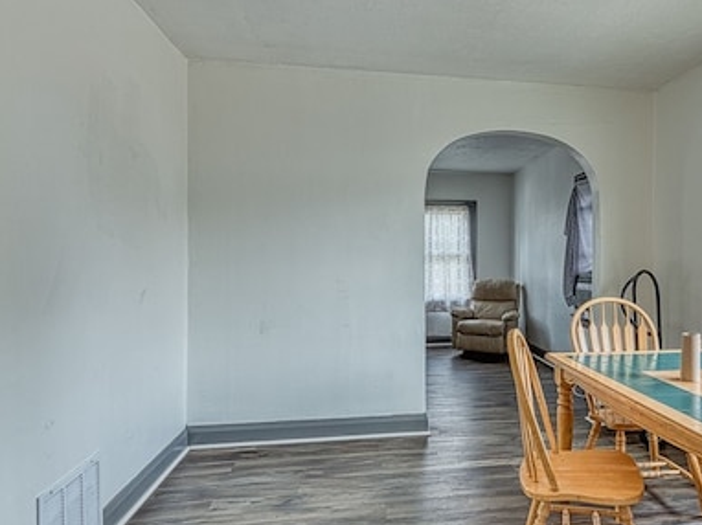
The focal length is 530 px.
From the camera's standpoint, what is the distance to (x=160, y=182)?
3187 mm

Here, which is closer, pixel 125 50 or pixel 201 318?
pixel 125 50

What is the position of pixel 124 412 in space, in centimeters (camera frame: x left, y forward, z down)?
(104, 270, 71)

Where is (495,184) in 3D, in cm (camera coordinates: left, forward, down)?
(-220, 765, -118)

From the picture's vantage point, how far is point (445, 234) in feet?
25.3

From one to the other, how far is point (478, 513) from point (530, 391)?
1024 mm

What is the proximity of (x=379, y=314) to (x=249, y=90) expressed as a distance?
5.70ft

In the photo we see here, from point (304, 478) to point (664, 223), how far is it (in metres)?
3.02

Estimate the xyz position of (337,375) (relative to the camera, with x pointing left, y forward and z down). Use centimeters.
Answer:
(7, 366, 77)

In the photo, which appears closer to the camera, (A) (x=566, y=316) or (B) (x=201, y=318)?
(B) (x=201, y=318)

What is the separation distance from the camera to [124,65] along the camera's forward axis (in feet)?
8.91

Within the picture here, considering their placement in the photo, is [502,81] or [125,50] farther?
[502,81]

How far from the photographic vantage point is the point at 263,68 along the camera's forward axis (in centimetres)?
364

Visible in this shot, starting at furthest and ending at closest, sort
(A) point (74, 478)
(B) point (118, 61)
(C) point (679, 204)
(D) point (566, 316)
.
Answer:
(D) point (566, 316) > (C) point (679, 204) > (B) point (118, 61) > (A) point (74, 478)

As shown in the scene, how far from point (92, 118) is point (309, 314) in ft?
5.84

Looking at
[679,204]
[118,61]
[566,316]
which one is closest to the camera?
[118,61]

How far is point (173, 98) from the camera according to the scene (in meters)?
3.43

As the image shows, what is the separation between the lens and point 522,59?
325 cm

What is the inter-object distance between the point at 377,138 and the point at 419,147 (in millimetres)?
301

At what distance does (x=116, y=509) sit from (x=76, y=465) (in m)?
0.48

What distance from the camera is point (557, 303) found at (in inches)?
226

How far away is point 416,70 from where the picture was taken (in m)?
3.58

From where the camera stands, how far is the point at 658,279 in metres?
3.64
